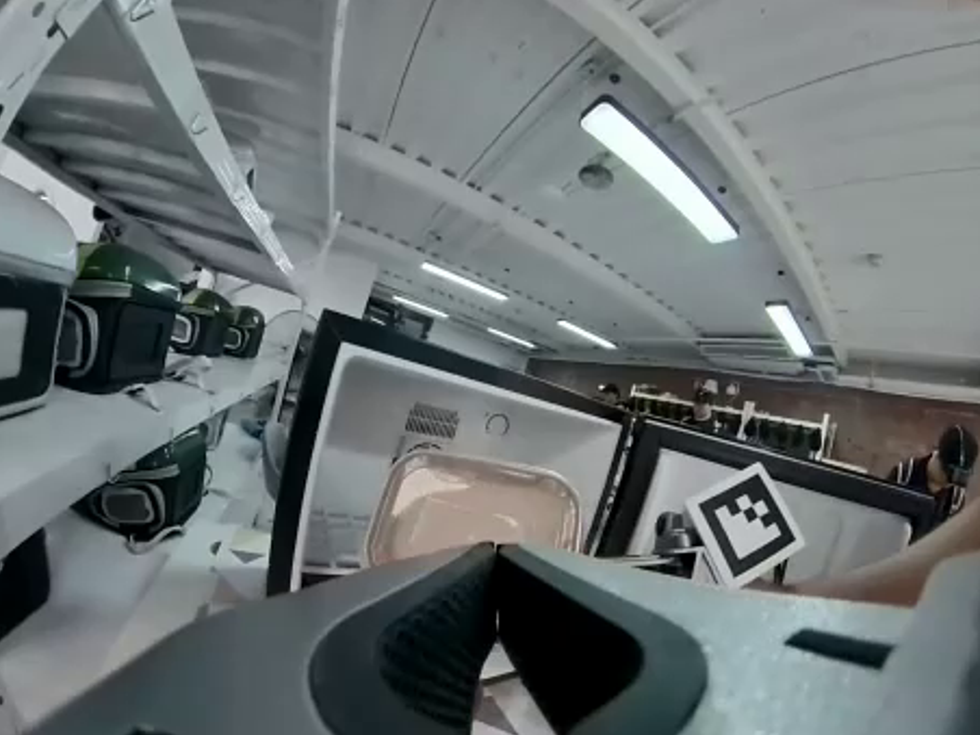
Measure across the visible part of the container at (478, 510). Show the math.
Physical span ≈ 16.4 cm
Edge pixels: (376, 509), (575, 493)
Span in the image = √((575 − 376)² + (509 − 493)²) = 200 px
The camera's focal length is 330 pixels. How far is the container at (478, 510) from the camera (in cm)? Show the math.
Distance = focal length × physical span ÷ span in the image = 330 × 16.4 ÷ 200 = 27.1 cm
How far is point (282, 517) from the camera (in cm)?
24.6
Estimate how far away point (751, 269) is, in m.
2.296
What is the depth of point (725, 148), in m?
1.176
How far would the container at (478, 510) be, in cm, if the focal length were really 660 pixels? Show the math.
Distance = focal length × physical span ÷ span in the image = 660 × 16.4 ÷ 200 = 54.1 cm
